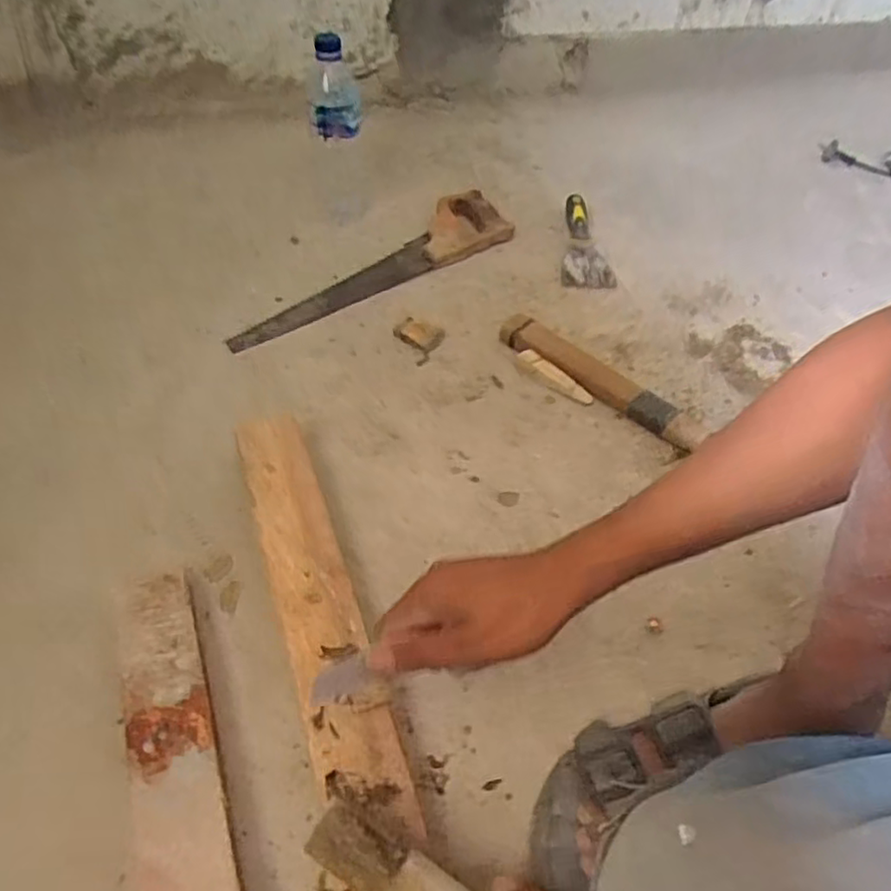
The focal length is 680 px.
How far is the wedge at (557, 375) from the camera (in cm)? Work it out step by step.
Edges: (516, 353), (592, 404)
Real size parallel to the image plane ≈ 10.3 cm
Size in pixels = √((592 - 516)² + (404 - 353)²) = 92 px
Depth = focal length · real size / size in pixels = 680 · 10.3 / 92 = 76.1 cm
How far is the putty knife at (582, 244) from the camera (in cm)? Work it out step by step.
Edges: (579, 194), (579, 288)
Real size parallel to the image plane ≈ 13.3 cm
Size in pixels = 288 - 194 = 94 px
Depth = focal length · real size / size in pixels = 680 · 13.3 / 94 = 96.2 cm
